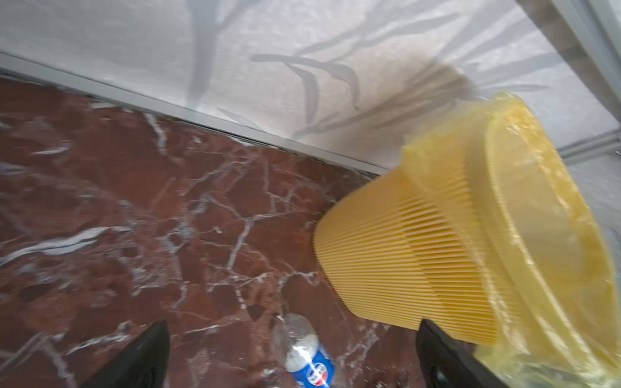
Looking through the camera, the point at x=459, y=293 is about 10.7 in away.
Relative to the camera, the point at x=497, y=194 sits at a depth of 8.5 in.
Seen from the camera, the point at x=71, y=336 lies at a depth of 9.9 in.
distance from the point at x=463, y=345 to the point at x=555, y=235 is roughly 11.0 in
